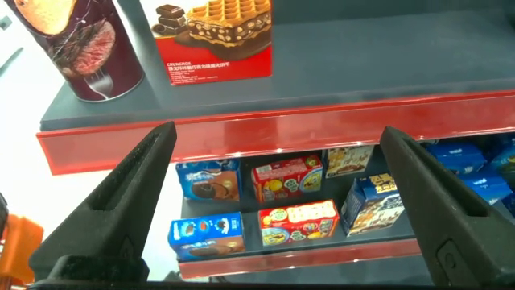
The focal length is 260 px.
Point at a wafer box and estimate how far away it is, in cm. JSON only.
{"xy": [212, 33], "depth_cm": 19.5}
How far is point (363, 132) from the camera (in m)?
0.218
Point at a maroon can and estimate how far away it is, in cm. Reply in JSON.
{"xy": [76, 26], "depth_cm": 17.4}
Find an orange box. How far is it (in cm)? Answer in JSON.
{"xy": [301, 221], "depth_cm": 45.1}
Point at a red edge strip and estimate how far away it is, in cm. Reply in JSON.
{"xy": [355, 253], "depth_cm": 49.5}
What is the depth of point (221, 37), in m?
0.199
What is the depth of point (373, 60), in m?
0.244
